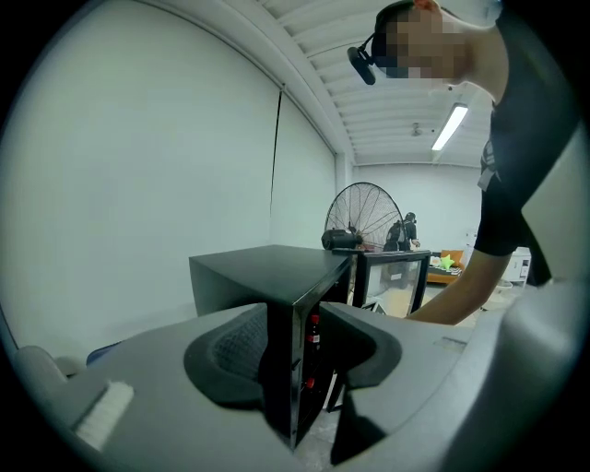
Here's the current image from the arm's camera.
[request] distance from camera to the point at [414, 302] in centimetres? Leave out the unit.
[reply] 47.3
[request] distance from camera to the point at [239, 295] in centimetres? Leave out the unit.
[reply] 19.8
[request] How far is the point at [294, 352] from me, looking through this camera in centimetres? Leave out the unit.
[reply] 15.4
